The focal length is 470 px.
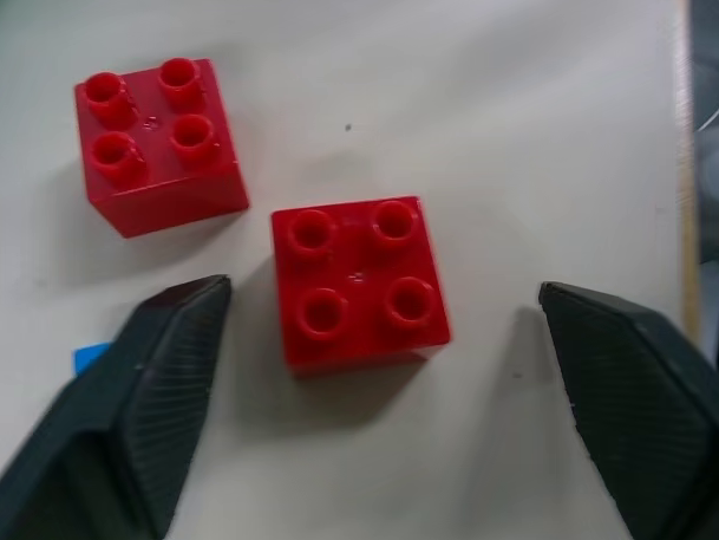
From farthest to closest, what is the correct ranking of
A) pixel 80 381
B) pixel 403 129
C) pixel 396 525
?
pixel 403 129
pixel 396 525
pixel 80 381

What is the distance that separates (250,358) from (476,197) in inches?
2.57

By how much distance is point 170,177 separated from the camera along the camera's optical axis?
3.71 inches

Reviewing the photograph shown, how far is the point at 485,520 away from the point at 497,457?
0.46 inches

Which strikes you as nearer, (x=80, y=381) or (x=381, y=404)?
(x=80, y=381)

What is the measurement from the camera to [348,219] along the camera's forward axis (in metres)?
0.091

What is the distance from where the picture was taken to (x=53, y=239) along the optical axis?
107 mm

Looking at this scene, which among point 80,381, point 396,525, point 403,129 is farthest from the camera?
point 403,129

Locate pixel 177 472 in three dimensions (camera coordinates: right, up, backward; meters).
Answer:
(-0.028, -0.031, -0.071)

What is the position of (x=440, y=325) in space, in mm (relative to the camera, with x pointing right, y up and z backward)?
(14, -10, -83)

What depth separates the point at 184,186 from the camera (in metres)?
0.096

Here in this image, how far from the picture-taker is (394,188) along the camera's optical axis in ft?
0.380

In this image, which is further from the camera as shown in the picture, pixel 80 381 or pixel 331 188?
pixel 331 188

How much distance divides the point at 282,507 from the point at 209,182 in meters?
0.067

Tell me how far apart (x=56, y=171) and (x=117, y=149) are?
0.033 metres

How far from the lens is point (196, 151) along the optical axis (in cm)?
9.1

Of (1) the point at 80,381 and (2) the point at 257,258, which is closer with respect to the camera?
(1) the point at 80,381

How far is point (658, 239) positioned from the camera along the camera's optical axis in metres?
0.112

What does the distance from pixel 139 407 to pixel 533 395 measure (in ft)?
0.249

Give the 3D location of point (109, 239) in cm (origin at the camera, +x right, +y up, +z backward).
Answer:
(-5.9, 0.7, -10.9)

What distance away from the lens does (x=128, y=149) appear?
9.2 centimetres

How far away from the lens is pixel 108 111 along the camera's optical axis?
0.095 m
